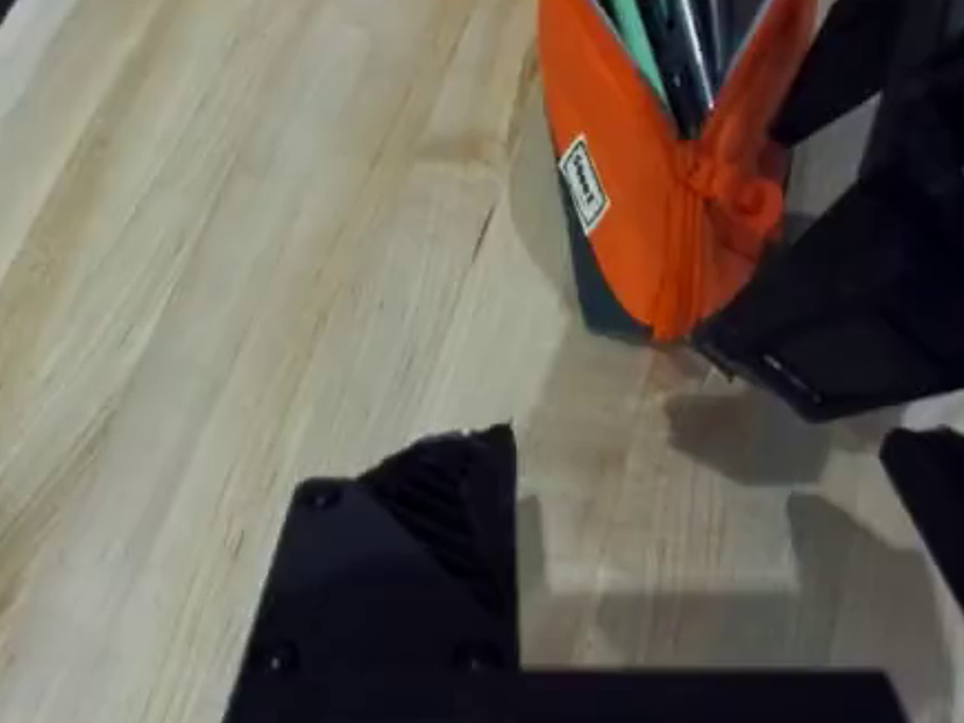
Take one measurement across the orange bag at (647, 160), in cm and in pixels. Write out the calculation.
Real span ≈ 8.8 cm
Endpoints: (561, 160), (783, 160)
Span in pixels = 783 - 561 = 222 px
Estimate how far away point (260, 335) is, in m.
0.373
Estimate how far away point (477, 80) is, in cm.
40.7
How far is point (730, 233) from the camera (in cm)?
28.8
